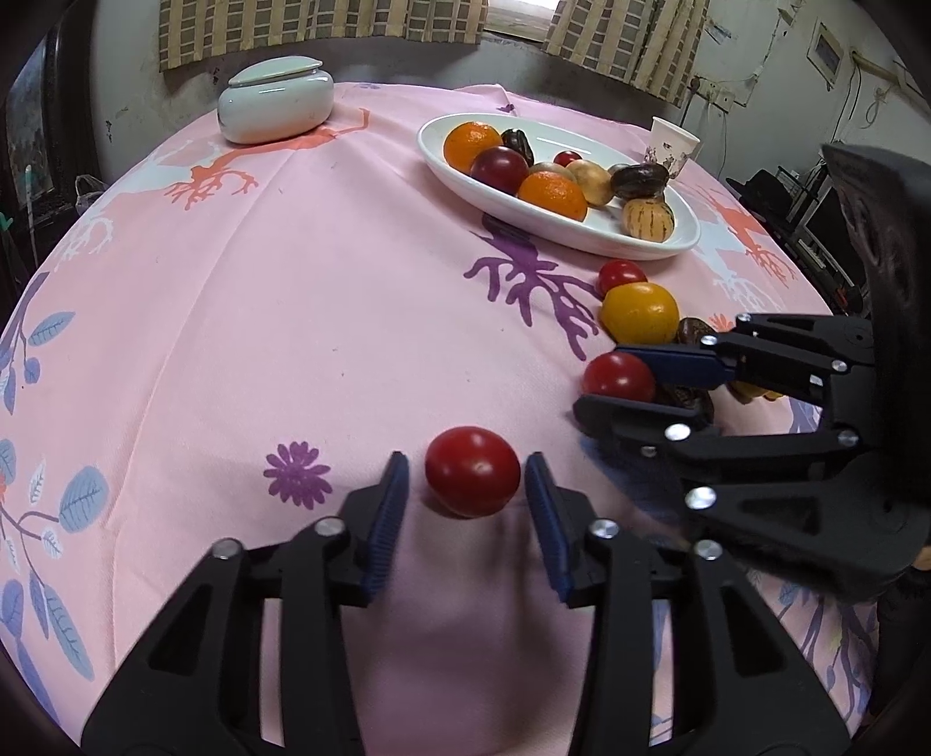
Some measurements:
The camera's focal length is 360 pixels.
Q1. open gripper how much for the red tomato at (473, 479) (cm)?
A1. 3.1 centimeters.

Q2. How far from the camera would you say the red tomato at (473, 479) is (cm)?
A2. 10.6 centimeters.

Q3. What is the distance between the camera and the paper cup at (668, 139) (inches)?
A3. 13.3 inches.

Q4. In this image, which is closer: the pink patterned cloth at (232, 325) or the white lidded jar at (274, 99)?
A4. The pink patterned cloth.

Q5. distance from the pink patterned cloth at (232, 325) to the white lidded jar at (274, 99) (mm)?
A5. 277 millimeters.

